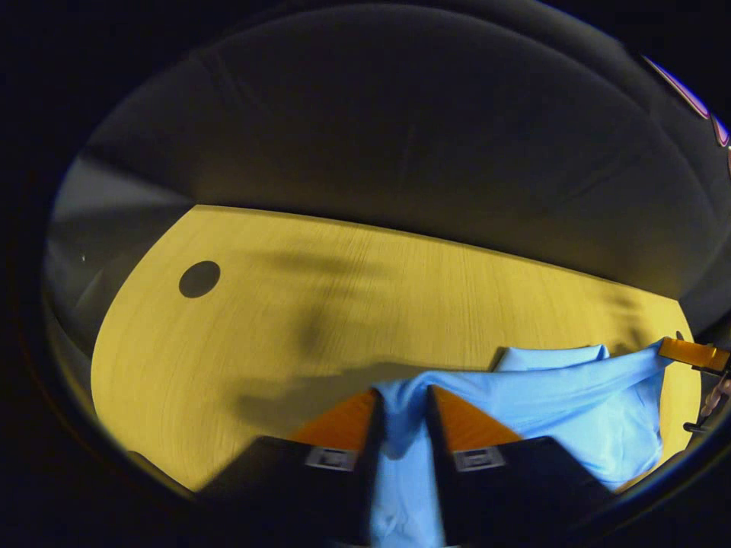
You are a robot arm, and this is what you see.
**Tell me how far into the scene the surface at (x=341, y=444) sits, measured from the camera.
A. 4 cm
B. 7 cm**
B

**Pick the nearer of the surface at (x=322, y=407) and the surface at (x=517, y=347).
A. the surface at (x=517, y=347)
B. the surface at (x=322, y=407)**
B

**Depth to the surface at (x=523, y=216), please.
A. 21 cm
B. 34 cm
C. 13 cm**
A

